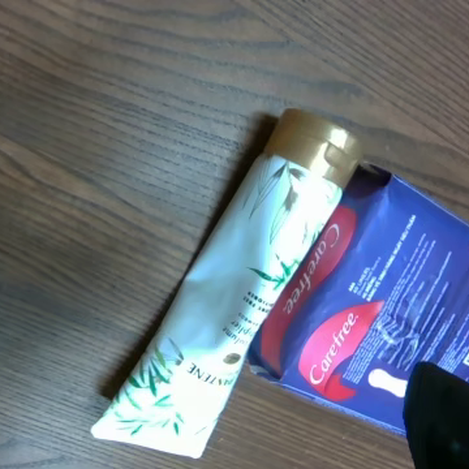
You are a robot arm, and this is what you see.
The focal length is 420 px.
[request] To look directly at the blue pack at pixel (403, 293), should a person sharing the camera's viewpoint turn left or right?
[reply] Right
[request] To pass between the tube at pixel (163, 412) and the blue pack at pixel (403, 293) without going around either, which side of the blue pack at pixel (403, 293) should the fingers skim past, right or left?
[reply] Left
